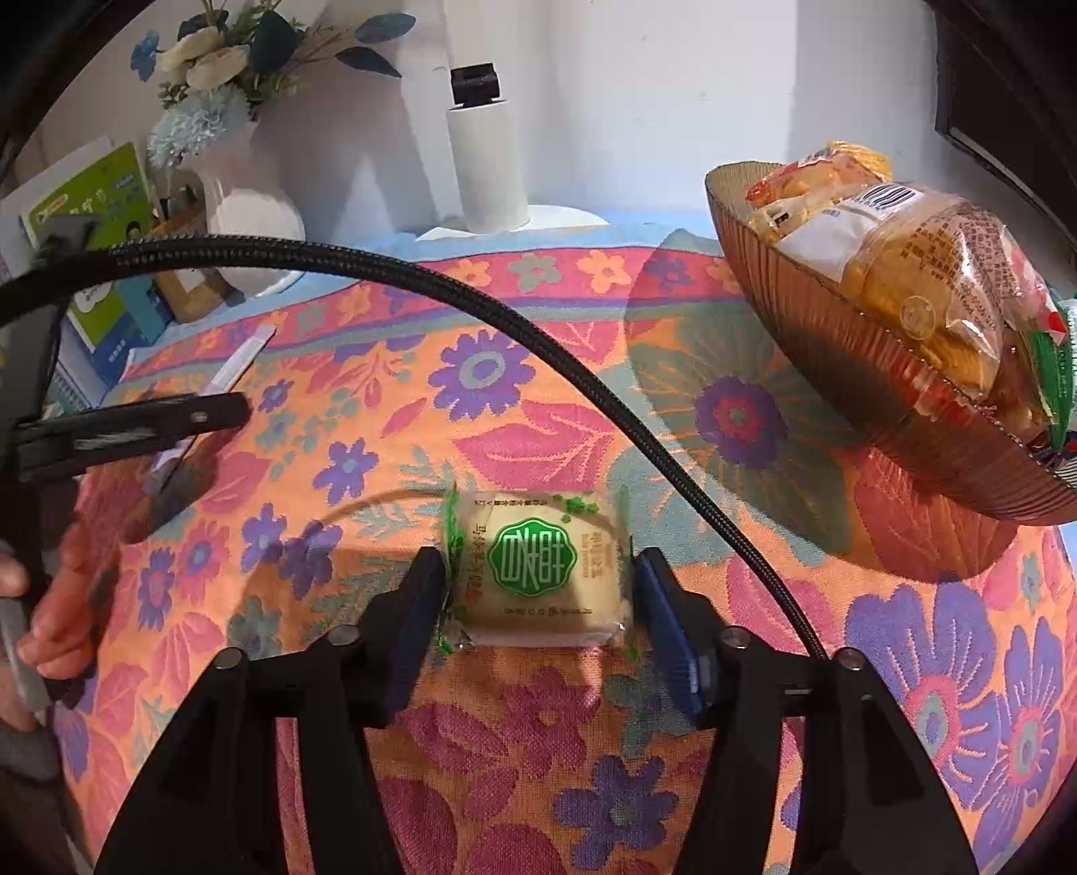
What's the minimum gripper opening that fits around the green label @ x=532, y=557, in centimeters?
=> Approx. 2.2 centimeters
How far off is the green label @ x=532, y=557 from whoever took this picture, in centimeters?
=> Approx. 10.6 centimeters
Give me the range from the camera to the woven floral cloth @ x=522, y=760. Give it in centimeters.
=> Approx. 9.0 centimeters
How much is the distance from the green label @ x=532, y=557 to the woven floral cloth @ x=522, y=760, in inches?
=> Approx. 2.3 inches
